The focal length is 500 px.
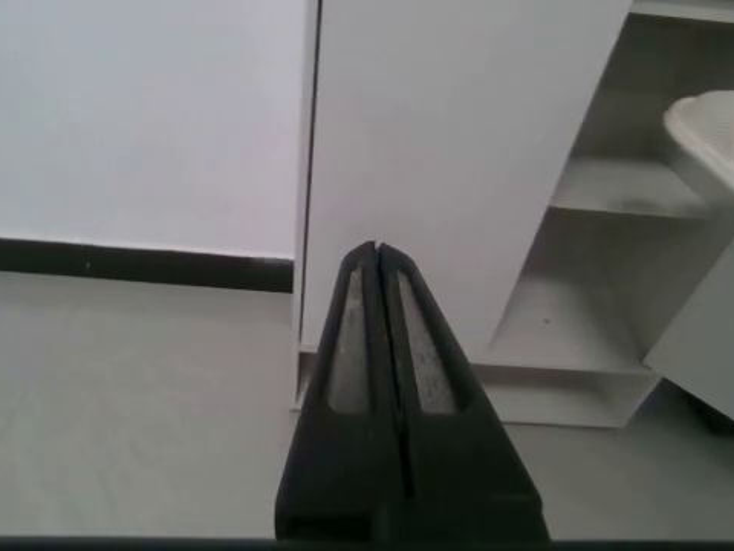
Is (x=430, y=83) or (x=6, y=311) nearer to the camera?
(x=430, y=83)

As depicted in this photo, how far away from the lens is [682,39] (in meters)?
0.531

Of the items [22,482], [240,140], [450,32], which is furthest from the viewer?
[240,140]

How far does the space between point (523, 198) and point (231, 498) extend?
15.67 inches

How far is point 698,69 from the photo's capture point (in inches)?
20.69

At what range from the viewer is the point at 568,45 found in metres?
0.340

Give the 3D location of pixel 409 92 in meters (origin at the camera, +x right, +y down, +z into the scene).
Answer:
(0.028, -0.127, 0.349)

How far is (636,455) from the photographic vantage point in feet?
1.998

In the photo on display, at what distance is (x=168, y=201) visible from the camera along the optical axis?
619mm

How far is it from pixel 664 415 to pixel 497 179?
0.461m

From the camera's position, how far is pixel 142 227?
0.637 m

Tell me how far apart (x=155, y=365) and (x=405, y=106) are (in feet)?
1.420

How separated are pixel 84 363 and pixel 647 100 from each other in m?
0.720

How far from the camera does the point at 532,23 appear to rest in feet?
1.083

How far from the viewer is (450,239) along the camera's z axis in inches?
16.88

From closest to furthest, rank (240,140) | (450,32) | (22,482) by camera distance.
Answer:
(450,32) → (22,482) → (240,140)

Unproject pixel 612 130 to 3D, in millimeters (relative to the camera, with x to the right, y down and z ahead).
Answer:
(286, -170, 601)

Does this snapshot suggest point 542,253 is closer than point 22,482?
No

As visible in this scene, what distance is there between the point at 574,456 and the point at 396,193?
1.326 ft

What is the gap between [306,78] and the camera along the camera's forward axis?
0.338 m

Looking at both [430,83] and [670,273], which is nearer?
[430,83]

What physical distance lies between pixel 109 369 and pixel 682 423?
0.721 m

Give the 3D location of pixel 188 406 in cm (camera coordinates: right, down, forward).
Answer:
(-20.6, 15.0, 55.7)
